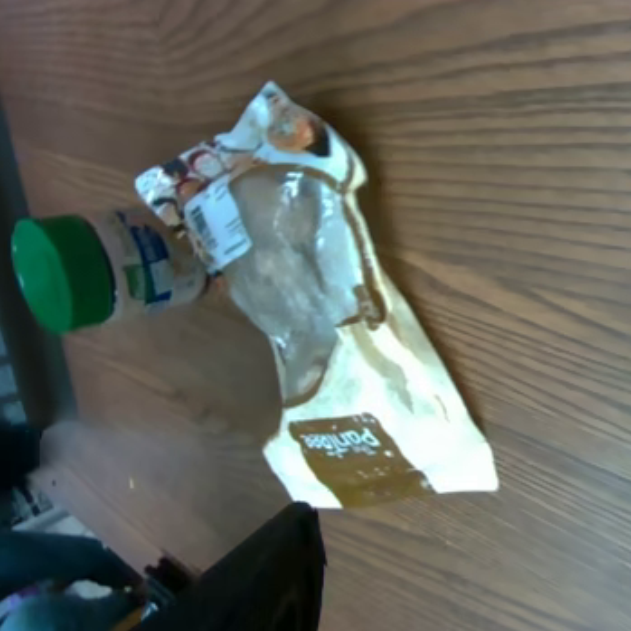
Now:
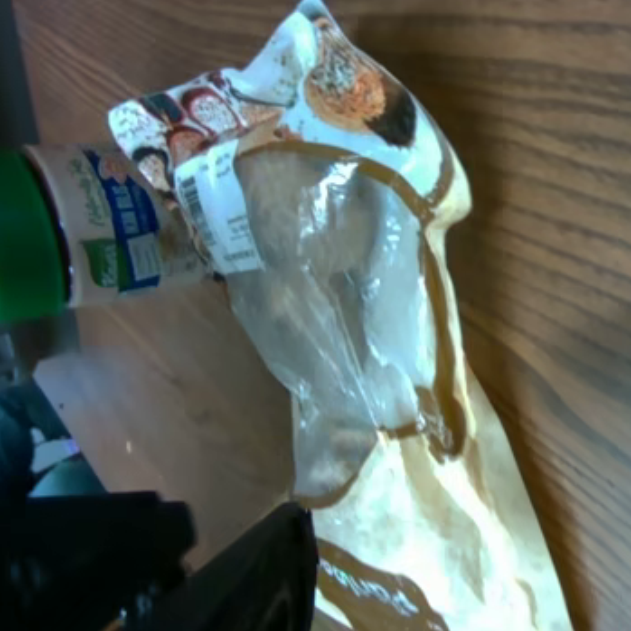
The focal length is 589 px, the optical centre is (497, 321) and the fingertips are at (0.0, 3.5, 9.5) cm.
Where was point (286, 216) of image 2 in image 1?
[265, 208]
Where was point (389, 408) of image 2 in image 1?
[339, 312]
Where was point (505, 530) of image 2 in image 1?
[419, 362]
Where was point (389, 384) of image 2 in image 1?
[338, 297]
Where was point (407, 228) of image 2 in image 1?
[335, 202]
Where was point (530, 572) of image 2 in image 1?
[438, 387]
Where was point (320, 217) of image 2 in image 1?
[285, 204]
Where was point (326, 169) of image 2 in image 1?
[285, 177]
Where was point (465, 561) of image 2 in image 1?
[399, 390]
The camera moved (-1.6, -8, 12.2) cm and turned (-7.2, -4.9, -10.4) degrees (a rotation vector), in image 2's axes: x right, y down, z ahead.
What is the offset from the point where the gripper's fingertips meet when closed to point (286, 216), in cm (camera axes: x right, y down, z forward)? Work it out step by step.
Same point in image 1: (265, 208)
Lens distortion: small
Without the rotation = (265, 208) rotated by (7.2, 4.9, 10.4) degrees = (345, 97)
Shift in y = 97 − 216 = -119 px
Pixels from centre = 97 − 321 = -224 px
Depth = (focal length × move down − pixels from centre × move ahead) ÷ shift = (589 × (-8) − (-224) × 12.2) ÷ (-119) = (-4712 − (-2732.8)) ÷ (-119) = -1979.2 ÷ (-119) = 16.6 cm
Right of the camera = (x − centre x) × depth ÷ focal length = (286 − 497) × 16.6 ÷ 589 = -5.9 cm
Down from the camera = (y − centre y) × depth ÷ focal length = (216 − 321) × 16.6 ÷ 589 = -3.0 cm
Offset = (right, down, depth) − fingertips = (-5.9, -3.0, 16.6) − (0.0, 3.5, 9.5) = (-5.9, -6.5, 7.1) cm
Between the fingers? no
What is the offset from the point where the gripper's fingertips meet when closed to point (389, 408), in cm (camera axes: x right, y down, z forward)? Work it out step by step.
Same point in image 1: (339, 312)
Lens distortion: small
Without the rotation = (339, 312) rotated by (7.2, 4.9, 10.4) degrees = (401, 215)
Shift in y = 215 − 408 = -193 px
Pixels from centre = 215 − 321 = -106 px
Depth = (focal length × move down − pixels from centre × move ahead) ÷ shift = (589 × (-8) − (-106) × 12.2) ÷ (-193) = (-4712 − (-1293.2)) ÷ (-193) = -3418.8 ÷ (-193) = 17.7 cm
Right of the camera = (x − centre x) × depth ÷ focal length = (389 − 497) × 17.7 ÷ 589 = -3.2 cm
Down from the camera = (y − centre y) × depth ÷ focal length = (408 − 321) × 17.7 ÷ 589 = 2.6 cm
Offset = (right, down, depth) − fingertips = (-3.2, 2.6, 17.7) − (0.0, 3.5, 9.5) = (-3.2, -0.9, 8.2) cm
Between the fingers? no
